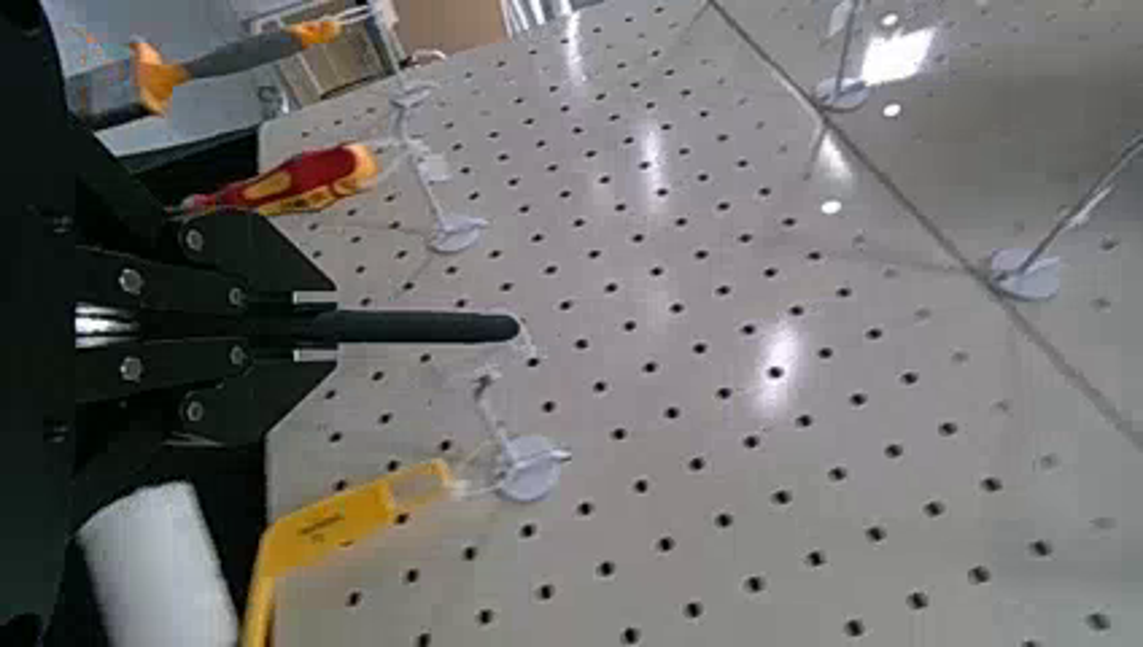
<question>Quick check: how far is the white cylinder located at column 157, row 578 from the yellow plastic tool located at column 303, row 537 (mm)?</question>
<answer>It's about 58 mm.</answer>
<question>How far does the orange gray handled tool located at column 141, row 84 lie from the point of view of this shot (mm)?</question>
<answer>The depth is 404 mm.</answer>
